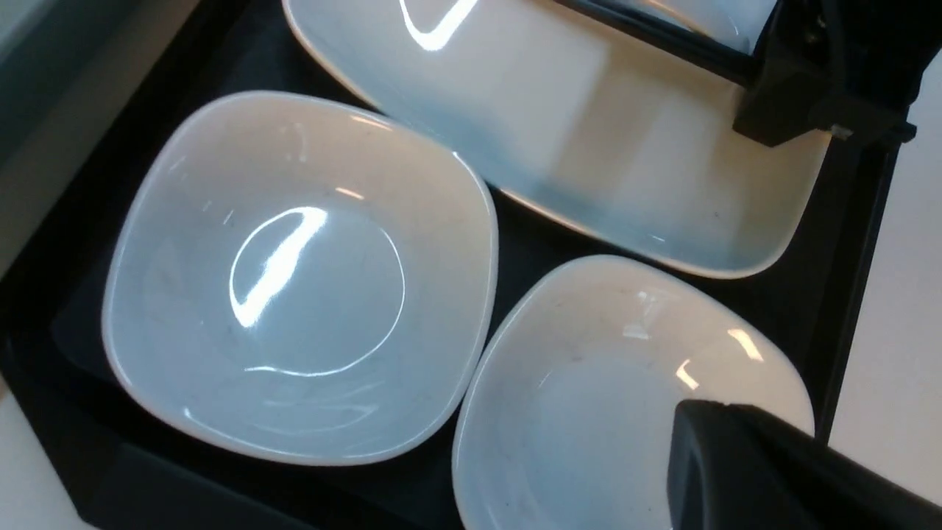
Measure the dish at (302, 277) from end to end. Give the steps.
True size ≈ 12.5 cm
Opposite edges: (123, 229), (484, 336)
Apparent size = √((484 - 123)² + (336 - 229)²) = 377 px
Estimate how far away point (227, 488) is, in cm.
22.0
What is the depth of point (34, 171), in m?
0.231
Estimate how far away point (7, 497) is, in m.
0.211
